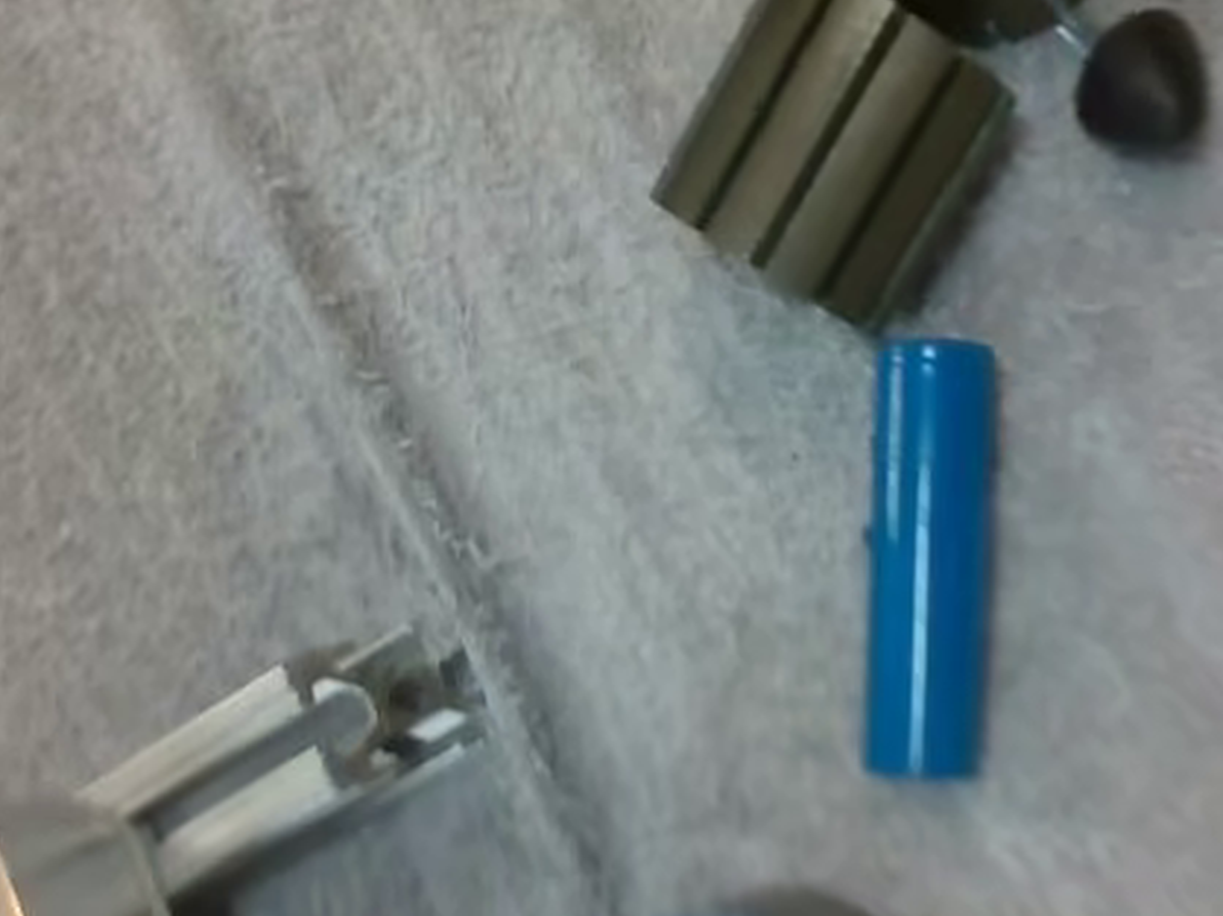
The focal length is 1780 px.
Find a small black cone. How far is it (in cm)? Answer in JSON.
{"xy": [1142, 98], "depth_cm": 25.4}
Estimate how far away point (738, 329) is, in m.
0.293
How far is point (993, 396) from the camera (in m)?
0.269
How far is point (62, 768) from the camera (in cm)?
34.8
